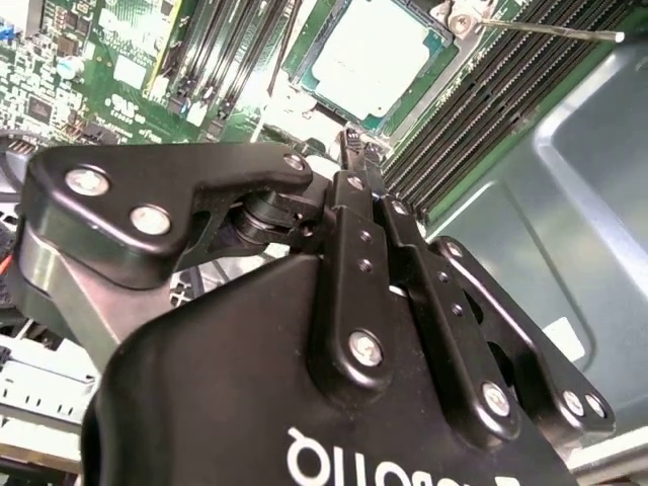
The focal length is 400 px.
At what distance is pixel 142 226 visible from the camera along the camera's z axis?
0.072 metres

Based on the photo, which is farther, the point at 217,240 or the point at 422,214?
the point at 422,214

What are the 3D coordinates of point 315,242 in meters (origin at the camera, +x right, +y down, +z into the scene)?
(-0.002, 0.000, 0.115)

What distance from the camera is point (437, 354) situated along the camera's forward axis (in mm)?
83

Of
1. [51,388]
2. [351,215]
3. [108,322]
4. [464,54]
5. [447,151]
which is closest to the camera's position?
[108,322]

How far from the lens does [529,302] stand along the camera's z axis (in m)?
0.164

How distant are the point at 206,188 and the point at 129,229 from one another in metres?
0.025

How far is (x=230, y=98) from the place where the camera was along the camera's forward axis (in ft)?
0.652

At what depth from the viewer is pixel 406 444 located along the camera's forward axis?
0.066 metres

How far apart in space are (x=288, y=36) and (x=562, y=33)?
107 millimetres

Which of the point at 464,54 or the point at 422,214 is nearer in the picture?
the point at 464,54

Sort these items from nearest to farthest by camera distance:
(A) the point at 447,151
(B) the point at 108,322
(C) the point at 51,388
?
1. (B) the point at 108,322
2. (A) the point at 447,151
3. (C) the point at 51,388

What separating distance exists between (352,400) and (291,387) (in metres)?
0.010

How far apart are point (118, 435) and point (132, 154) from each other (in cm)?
5.7

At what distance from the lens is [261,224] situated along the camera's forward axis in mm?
116

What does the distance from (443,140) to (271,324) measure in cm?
17.0

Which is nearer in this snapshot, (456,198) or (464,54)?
(464,54)

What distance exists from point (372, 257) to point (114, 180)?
57 millimetres

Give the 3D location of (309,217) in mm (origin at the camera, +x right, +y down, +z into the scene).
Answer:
(-4, -7, 124)

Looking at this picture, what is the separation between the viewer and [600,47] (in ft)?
0.588

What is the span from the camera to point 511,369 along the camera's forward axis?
0.105 metres

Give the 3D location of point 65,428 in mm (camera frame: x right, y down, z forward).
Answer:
(-172, 126, 266)

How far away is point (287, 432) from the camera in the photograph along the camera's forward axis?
0.058 meters
